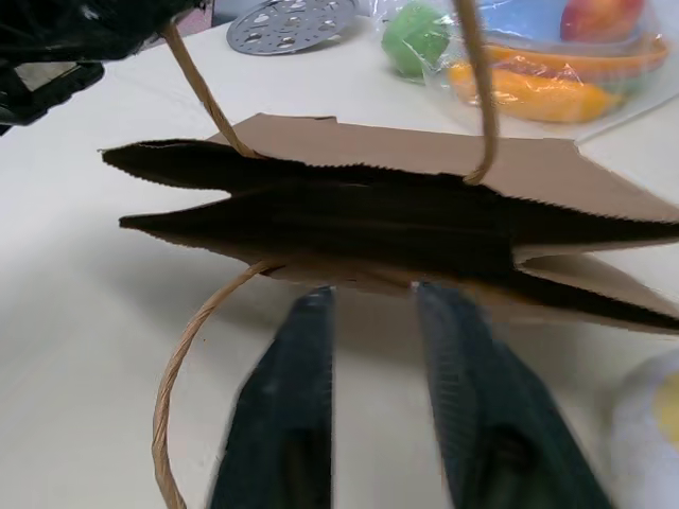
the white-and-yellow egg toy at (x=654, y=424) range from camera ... 5.8 in
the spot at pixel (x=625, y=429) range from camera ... 6.1 in
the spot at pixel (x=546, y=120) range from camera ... 15.1 in
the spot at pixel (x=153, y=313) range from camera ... 9.6 in
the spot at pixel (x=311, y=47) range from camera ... 23.0 in
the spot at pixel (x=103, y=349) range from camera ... 9.2 in
